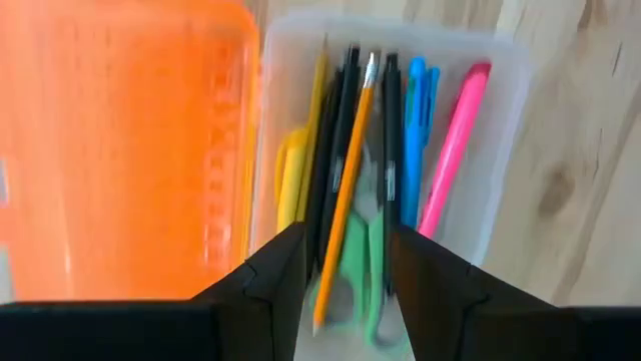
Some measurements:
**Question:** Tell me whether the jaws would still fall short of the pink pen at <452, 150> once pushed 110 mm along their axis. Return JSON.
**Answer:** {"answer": false}

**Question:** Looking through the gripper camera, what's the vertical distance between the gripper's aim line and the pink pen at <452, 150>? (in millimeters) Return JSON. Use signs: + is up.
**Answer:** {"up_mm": 10}

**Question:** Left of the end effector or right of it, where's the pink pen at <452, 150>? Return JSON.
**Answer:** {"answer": "right"}

